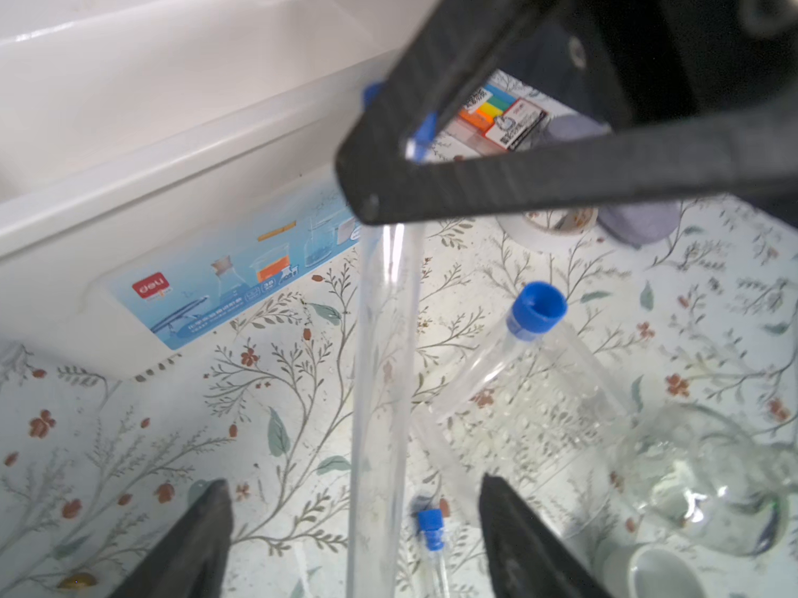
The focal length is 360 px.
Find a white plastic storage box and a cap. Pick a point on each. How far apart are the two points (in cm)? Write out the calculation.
White plastic storage box: pixel (73, 116), depth ≈ 28.8 cm
Cap: pixel (542, 305), depth ≈ 12.9 cm
Difference in the image plane ≈ 32.4 cm
Depth difference = 28.8 − 12.9 = 15.9 cm
Total distance = √(difference in the image plane² + depth difference²) = √(32.4² + 15.9²) = 36.1 cm
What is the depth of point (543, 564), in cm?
6.6
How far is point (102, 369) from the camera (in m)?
0.23
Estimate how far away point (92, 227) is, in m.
0.14
